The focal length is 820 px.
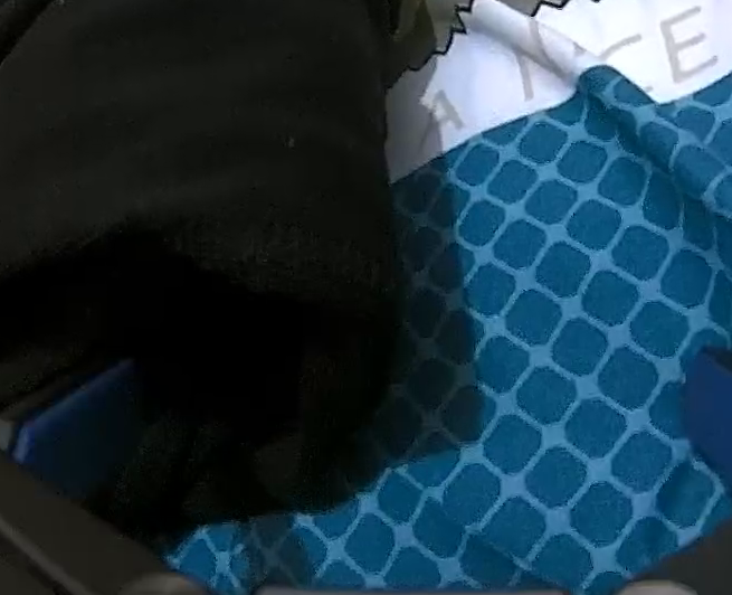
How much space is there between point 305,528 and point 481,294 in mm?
54

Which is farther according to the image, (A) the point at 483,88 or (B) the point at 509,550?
(A) the point at 483,88

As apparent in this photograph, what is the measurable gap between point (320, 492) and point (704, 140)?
9.5 cm

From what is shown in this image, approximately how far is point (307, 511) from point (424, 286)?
0.049m

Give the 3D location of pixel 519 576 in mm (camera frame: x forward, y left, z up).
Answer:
(129, -24, -46)

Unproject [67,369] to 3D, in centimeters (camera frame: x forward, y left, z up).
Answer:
(11.4, 4.2, -1.1)

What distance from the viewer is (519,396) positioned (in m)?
0.142

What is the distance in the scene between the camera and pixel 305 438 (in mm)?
136

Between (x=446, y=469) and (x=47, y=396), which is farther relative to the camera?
(x=446, y=469)

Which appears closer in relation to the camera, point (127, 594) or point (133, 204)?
point (127, 594)

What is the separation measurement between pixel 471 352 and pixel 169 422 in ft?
0.181

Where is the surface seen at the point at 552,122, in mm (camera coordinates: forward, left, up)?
(162, -37, 35)

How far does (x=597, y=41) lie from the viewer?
0.166 meters

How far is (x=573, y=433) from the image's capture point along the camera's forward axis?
0.134 m

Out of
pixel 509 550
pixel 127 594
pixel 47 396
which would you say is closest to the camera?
pixel 127 594

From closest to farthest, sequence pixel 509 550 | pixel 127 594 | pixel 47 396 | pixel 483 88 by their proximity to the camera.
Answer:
pixel 127 594 < pixel 47 396 < pixel 509 550 < pixel 483 88

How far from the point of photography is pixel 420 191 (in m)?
0.175

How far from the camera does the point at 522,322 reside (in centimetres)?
14.8

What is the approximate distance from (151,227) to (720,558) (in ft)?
0.264

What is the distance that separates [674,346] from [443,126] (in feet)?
0.246

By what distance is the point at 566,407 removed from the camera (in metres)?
0.137

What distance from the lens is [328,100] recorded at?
131 millimetres

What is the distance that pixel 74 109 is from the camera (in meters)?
0.120
